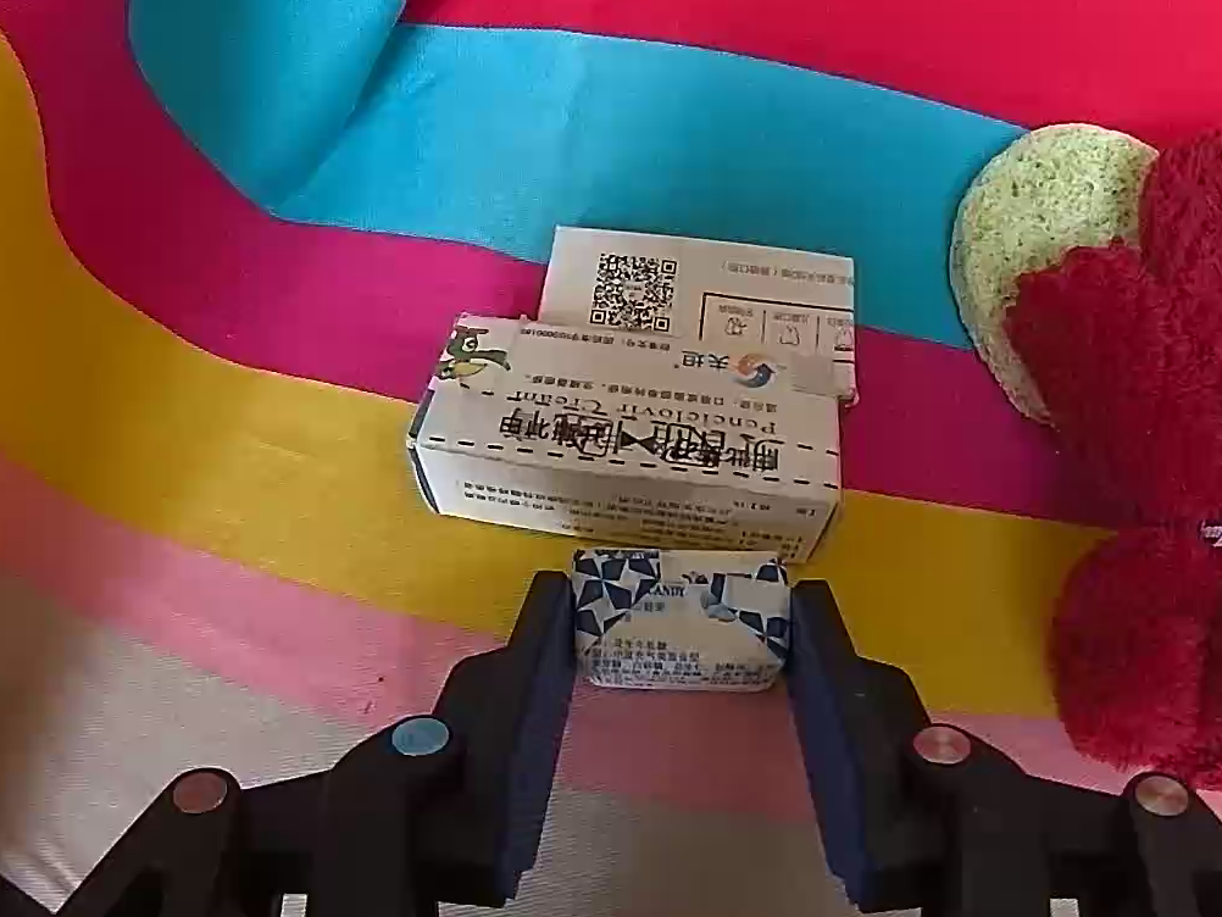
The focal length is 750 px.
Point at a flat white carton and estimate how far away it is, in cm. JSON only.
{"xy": [703, 296], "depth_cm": 14.7}
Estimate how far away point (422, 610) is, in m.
0.122
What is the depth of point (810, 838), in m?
0.102
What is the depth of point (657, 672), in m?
0.112
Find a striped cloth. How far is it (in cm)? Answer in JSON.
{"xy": [203, 174], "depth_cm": 15.1}
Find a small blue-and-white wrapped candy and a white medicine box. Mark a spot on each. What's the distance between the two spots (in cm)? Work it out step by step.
Small blue-and-white wrapped candy: at (681, 620), depth ≈ 11.3 cm
White medicine box: at (629, 449), depth ≈ 12.1 cm
Offset in the image plane ≈ 2.7 cm
Depth offset = 12.1 - 11.3 = 0.8 cm
Straight-line distance = √(offset in the image plane² + depth offset²) = √(2.7² + 0.8²) = 2.8 cm
